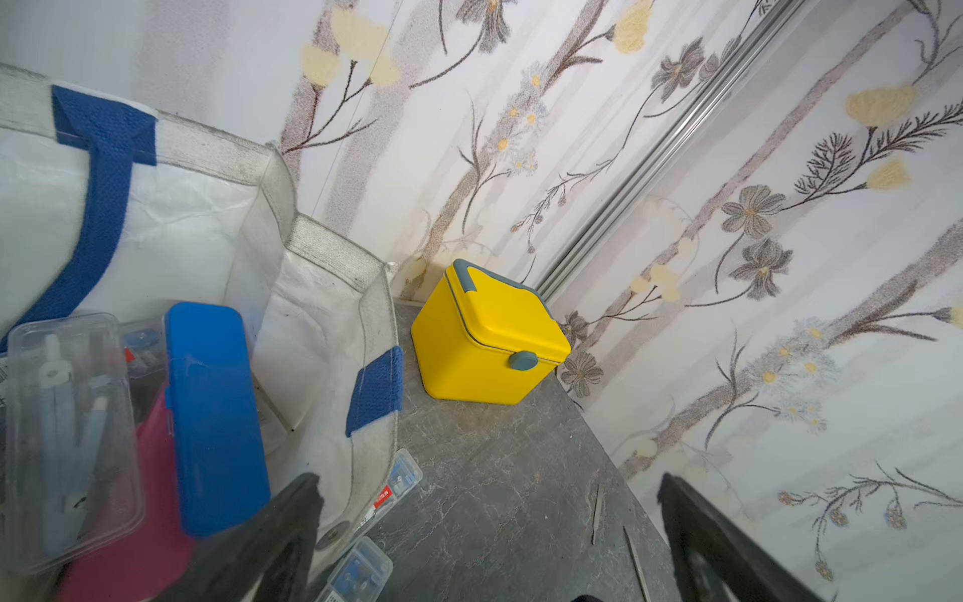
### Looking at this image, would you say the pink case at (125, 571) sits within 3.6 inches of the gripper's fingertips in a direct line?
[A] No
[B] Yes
A

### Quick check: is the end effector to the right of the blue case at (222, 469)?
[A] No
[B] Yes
B

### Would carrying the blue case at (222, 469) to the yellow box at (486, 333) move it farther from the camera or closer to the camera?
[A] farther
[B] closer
A

